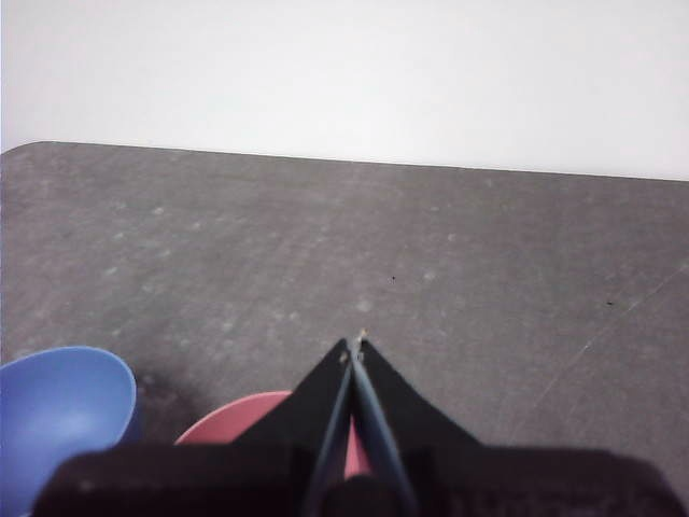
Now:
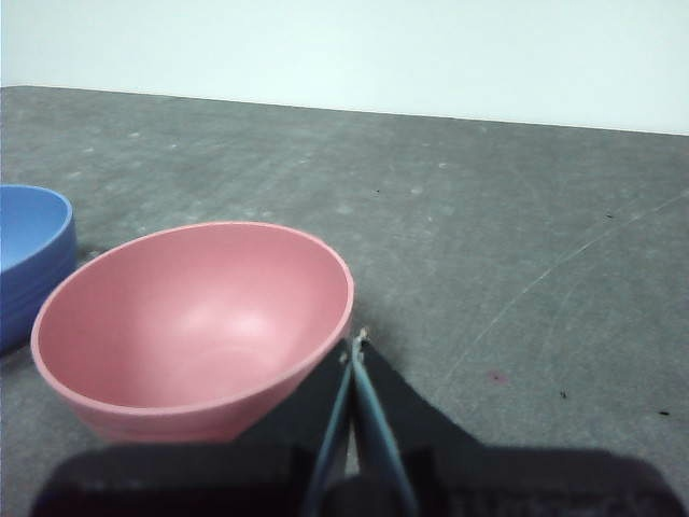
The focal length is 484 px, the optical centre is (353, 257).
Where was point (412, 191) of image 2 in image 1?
[426, 276]
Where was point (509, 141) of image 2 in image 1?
[514, 199]
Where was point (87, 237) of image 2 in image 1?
[138, 357]
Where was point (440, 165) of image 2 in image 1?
[450, 237]
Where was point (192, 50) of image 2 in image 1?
[202, 108]
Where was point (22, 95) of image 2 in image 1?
[41, 156]
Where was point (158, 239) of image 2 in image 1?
[215, 416]
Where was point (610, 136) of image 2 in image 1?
[612, 186]
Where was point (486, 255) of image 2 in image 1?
[497, 362]
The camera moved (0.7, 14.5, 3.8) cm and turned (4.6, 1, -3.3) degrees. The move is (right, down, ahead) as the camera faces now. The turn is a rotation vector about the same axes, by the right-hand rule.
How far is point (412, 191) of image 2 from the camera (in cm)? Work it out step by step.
In image 1: (426, 276)
Lens distortion: small
With the camera's turn undone = (426, 276) rotated by (-4.6, -1, 3.3) degrees = (416, 319)
Shift in y = 319 - 191 = 128 px
Pixels from centre = 319 - 257 = 62 px
Depth = (focal length * move down - pixels from centre * move ahead) / shift = (484 * 14.5 - 62 * 3.8) / 128 = (7018 - 235.6) / 128 = 6782.4 / 128 = 53.0 cm
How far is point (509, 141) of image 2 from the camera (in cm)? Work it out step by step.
In image 1: (514, 199)
Lens distortion: small
With the camera's turn undone = (514, 199) rotated by (-4.6, -1, 3.3) degrees = (506, 247)
Shift in y = 247 - 141 = 106 px
Pixels from centre = 247 - 257 = -10 px
Depth = (focal length * move down - pixels from centre * move ahead) / shift = (484 * 14.5 - (-10) * 3.8) / 106 = (7018 - (-38)) / 106 = 7056 / 106 = 66.6 cm
